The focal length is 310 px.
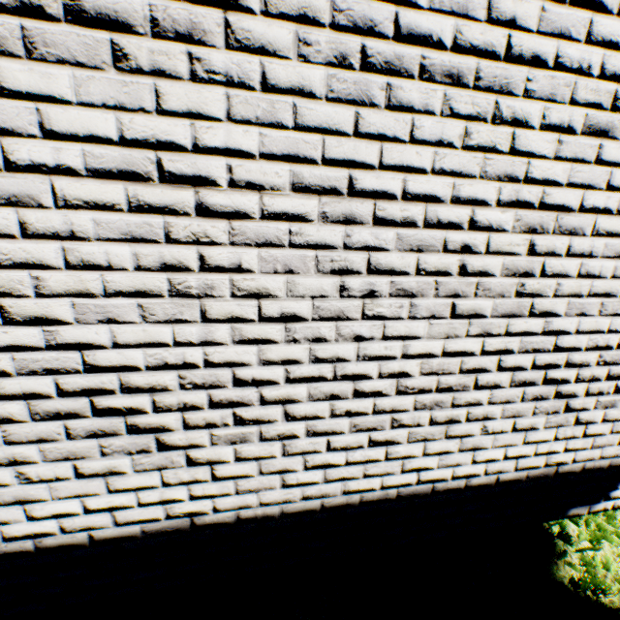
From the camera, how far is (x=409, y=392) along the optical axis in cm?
179

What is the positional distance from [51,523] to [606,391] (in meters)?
3.46

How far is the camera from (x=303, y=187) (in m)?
1.33

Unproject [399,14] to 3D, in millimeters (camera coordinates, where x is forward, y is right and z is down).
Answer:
(1199, 347, -1145)

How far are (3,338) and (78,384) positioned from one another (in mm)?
332

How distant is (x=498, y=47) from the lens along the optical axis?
131 cm

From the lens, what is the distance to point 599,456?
236cm

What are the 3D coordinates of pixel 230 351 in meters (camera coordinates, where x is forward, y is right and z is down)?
(1.49, -0.38, 0.20)

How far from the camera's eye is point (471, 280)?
64.6 inches

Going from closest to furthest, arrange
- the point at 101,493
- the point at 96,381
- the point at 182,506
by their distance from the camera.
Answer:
1. the point at 96,381
2. the point at 101,493
3. the point at 182,506

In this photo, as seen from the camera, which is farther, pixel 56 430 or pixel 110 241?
pixel 56 430

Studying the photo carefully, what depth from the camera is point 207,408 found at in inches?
61.5

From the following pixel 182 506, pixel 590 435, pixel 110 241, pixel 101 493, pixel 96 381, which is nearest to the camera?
pixel 110 241

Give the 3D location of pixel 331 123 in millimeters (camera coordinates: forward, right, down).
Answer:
(1271, 89, -765)

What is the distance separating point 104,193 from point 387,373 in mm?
1548

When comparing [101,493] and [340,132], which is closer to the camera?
[340,132]

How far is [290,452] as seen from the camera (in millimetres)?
1755

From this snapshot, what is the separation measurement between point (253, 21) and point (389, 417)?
1.93m

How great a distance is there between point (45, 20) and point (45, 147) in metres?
0.38

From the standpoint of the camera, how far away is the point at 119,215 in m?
1.22

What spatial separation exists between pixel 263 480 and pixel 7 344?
4.53 feet

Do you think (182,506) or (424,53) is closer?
(424,53)

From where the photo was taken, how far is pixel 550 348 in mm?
1907
